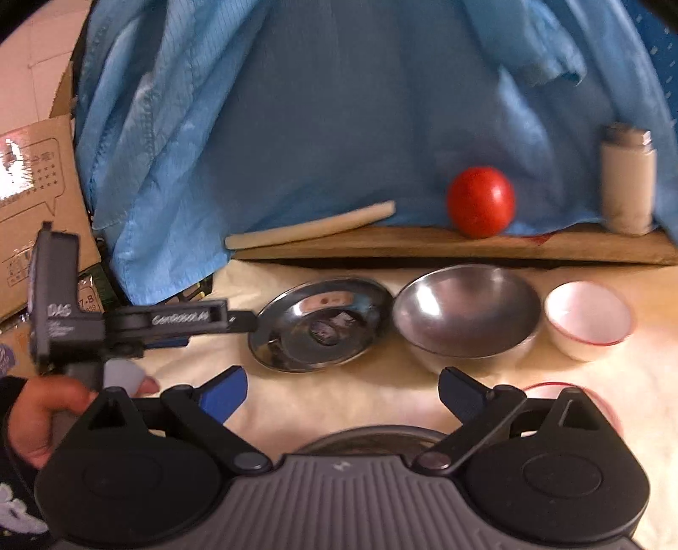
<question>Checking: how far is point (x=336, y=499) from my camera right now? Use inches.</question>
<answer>1.8 in</answer>
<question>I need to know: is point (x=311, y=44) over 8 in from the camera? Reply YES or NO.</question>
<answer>YES</answer>
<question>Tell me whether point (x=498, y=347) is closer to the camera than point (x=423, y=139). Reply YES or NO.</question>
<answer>YES</answer>
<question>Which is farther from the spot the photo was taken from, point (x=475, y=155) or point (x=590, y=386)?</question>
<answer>Point (x=475, y=155)</answer>
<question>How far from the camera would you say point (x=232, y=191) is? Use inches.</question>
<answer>15.8 in</answer>
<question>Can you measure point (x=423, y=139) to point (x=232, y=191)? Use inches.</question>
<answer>10.3 in</answer>
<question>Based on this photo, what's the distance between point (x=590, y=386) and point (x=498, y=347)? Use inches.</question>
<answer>3.6 in</answer>
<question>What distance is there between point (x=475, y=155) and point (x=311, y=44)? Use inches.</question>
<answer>9.4 in</answer>
